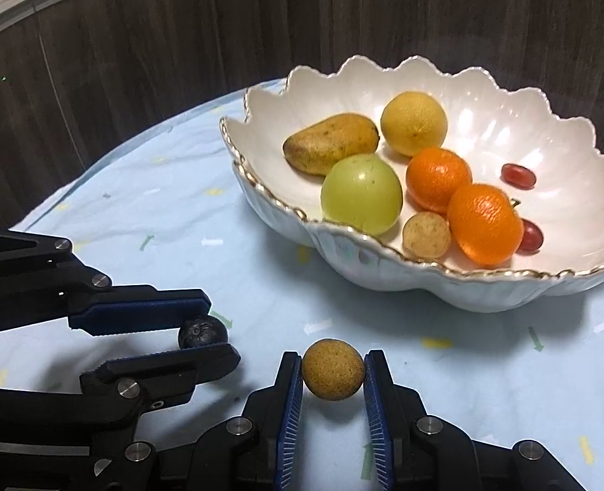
sensor-to-point (302, 302) distance: 7 in
point (345, 66) depth: 11 in
farther from viewpoint point (189, 32) vs point (555, 257): point (189, 32)
measured depth of point (433, 422): 3 in
point (269, 314) z-depth: 7 in
lens-to-point (415, 486) distance: 2 in
point (433, 422) / point (302, 302) distance: 4 in
